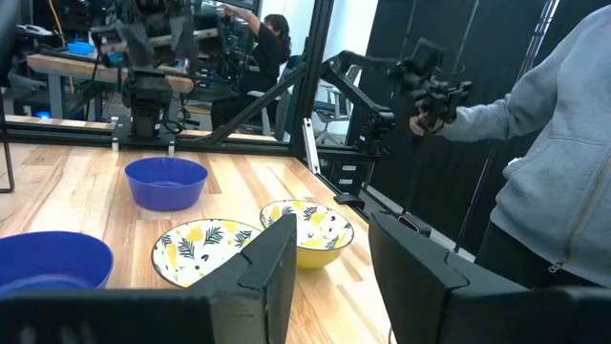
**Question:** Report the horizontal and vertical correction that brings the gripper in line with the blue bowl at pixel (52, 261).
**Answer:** 25.5 cm to the left; 12.2 cm down

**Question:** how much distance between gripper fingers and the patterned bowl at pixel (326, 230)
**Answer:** 33.7 cm

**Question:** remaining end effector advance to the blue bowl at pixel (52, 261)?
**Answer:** 15.0 cm

